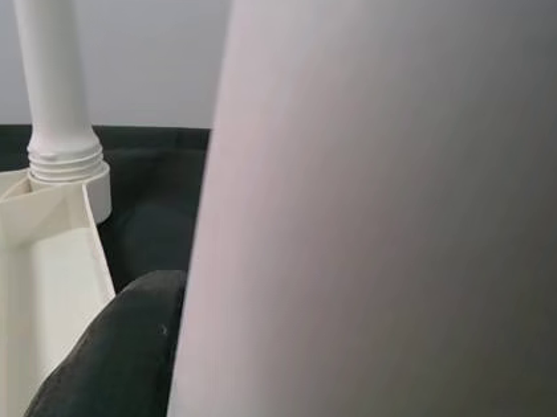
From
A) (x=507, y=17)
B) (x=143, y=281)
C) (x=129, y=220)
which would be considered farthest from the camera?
(x=129, y=220)

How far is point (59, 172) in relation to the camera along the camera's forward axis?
0.320 m

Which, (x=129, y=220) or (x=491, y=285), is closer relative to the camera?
(x=491, y=285)

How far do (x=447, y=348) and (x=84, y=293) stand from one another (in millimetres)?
258

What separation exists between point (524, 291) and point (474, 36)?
0.024 m

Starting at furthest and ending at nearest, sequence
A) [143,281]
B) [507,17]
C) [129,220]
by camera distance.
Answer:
1. [129,220]
2. [143,281]
3. [507,17]

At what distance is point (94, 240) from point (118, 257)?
1.28 inches

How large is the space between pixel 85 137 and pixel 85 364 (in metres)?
0.291

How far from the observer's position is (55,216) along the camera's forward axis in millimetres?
319

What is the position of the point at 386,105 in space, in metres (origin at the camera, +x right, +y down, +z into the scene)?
(0.010, -0.009, 0.050)

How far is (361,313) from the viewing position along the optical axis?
5.4cm

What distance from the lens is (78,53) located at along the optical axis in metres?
0.318

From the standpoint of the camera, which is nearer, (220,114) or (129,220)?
(220,114)

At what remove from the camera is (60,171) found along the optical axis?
321 mm

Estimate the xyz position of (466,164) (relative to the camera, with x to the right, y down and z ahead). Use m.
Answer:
(0.017, -0.004, 0.050)

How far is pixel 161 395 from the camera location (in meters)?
0.066

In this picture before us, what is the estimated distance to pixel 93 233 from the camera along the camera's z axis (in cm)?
28.7

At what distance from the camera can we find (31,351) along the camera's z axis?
240 mm

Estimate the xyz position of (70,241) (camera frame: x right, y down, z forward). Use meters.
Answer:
(-0.128, 0.020, 0.318)

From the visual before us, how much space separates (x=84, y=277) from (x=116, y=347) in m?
0.244

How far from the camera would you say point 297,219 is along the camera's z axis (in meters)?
0.054

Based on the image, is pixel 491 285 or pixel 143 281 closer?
pixel 491 285
